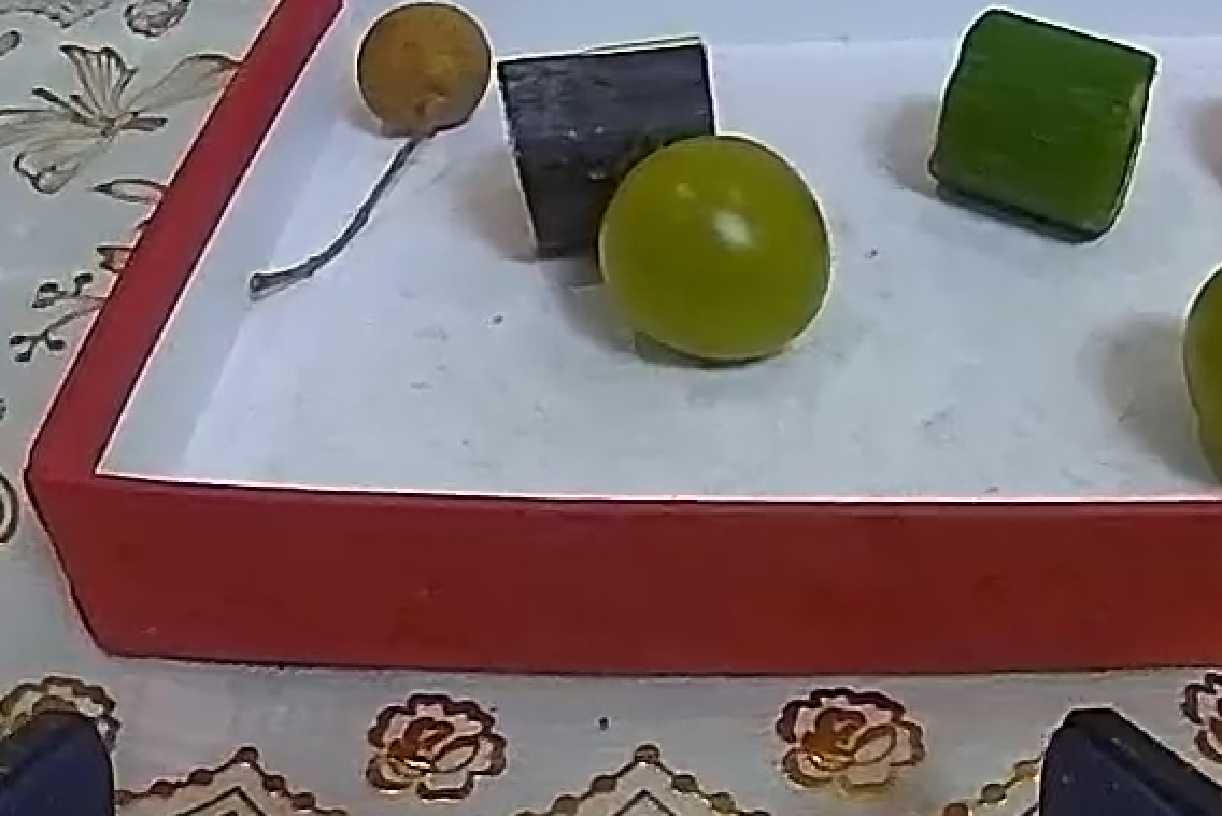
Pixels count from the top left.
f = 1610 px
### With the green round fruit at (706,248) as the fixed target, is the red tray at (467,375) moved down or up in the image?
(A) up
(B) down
A

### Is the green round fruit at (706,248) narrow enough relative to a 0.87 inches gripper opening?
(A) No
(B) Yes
A

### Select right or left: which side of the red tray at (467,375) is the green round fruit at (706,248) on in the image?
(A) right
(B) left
A

